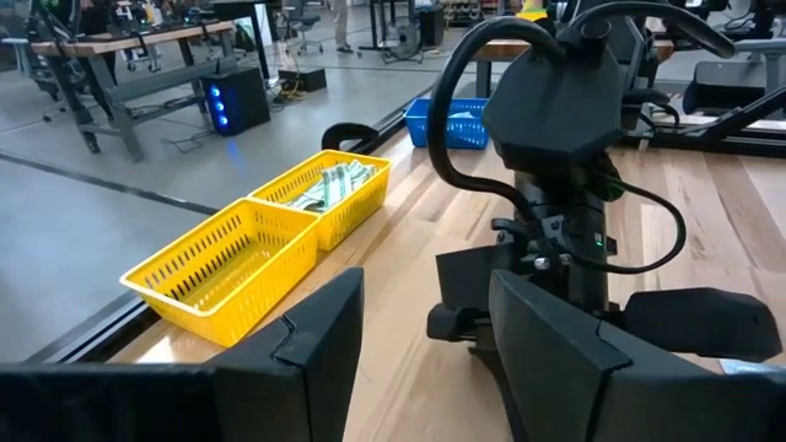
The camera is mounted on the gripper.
* **the yellow bin @ 219,276 distance (gripper tips):** 36.9 centimetres
